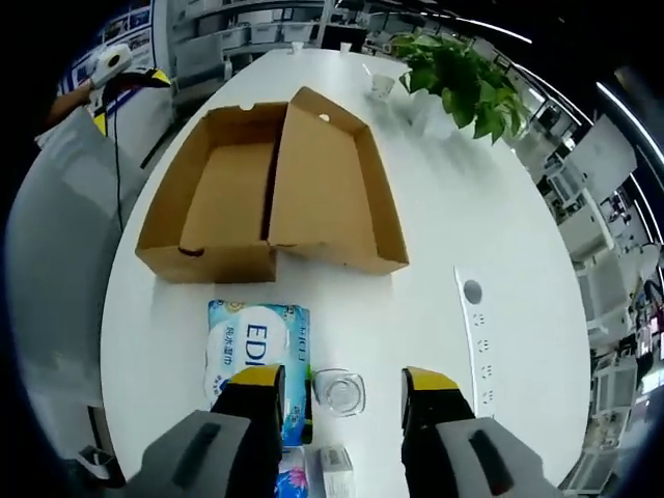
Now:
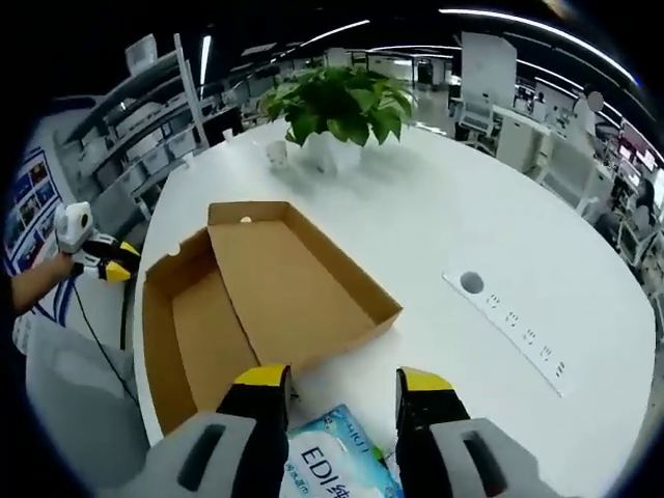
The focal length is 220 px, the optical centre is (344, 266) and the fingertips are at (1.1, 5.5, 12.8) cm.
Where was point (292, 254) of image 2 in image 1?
[347, 166]
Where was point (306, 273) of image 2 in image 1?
[350, 187]
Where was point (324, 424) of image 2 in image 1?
[284, 312]
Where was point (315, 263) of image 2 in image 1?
[362, 185]
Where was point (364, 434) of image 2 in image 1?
[308, 347]
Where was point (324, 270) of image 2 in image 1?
[364, 196]
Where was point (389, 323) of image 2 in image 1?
[390, 268]
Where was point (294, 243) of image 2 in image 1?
[353, 160]
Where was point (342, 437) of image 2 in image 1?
[292, 332]
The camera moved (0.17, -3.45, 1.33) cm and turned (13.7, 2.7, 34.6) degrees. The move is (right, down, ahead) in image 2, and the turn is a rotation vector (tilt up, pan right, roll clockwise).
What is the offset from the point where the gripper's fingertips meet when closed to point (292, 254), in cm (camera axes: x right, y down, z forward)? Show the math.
In image 1: (347, 166)
Lens distortion: too large to triangulate
Depth ≈ 33.1 cm
Right of the camera ≈ -8.0 cm
Down from the camera ≈ -1.9 cm
From the fingertips = (right, down, depth) - fingertips = (-8.0, -1.9, 33.1) - (1.1, 5.5, 12.8) = (-9.1, -7.4, 20.3) cm
Between the fingers? no
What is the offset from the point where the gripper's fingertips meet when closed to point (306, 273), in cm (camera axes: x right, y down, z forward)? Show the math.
In image 1: (350, 187)
Lens distortion: too large to triangulate
Depth ≈ 30.7 cm
Right of the camera = (x - centre x) * depth / focal length = (306 - 344) * 30.7 / 220 = -5.3 cm
Down from the camera = (y - centre y) * depth / focal length = (273 - 266) * 30.7 / 220 = 1.0 cm
From the fingertips = (right, down, depth) - fingertips = (-5.3, 1.0, 30.7) - (1.1, 5.5, 12.8) = (-6.4, -4.5, 17.9) cm
Between the fingers? no
